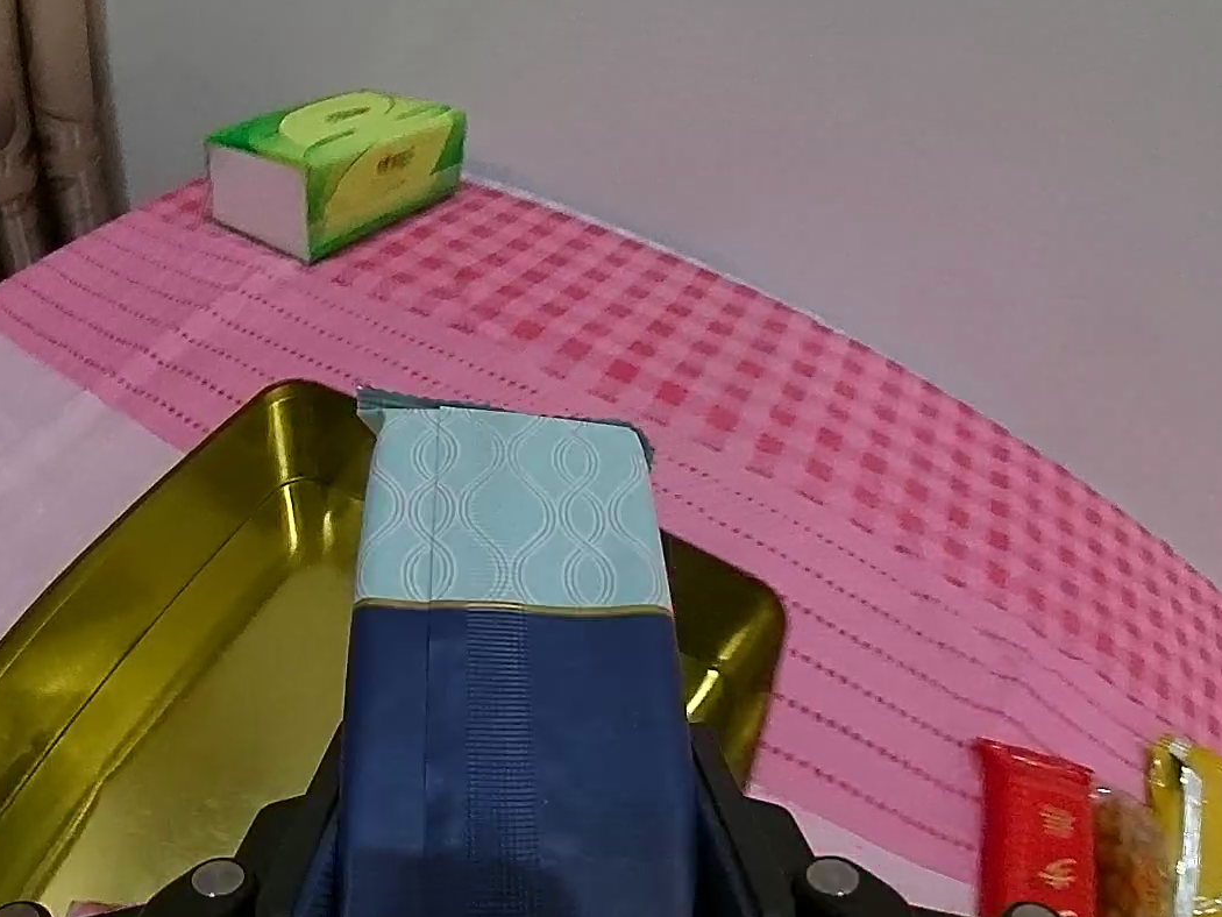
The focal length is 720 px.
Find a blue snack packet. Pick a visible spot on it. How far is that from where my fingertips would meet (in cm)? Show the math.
Where the fingertips would meet: pixel (530, 754), depth ≈ 12.9 cm
Blue snack packet: pixel (504, 897), depth ≈ 8.5 cm
Ahead = object depth - fingertip depth = 8.5 - 12.9 = -4.4 cm
Right of the fingertips ≈ -0.4 cm
Down from the fingertips ≈ 0.7 cm
Distance = sqrt(ahead^2 + right^2 + down^2) = sqrt((-4.4)^2 + (-0.4)^2 + 0.7^2) = 4.5 cm
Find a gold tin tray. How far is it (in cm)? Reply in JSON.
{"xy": [162, 698], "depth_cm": 19.8}
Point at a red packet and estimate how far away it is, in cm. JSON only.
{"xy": [1041, 834], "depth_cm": 19.0}
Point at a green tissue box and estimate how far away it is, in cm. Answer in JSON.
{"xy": [310, 178], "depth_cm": 32.0}
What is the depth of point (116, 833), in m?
0.170
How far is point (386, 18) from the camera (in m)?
0.399
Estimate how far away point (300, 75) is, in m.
0.467
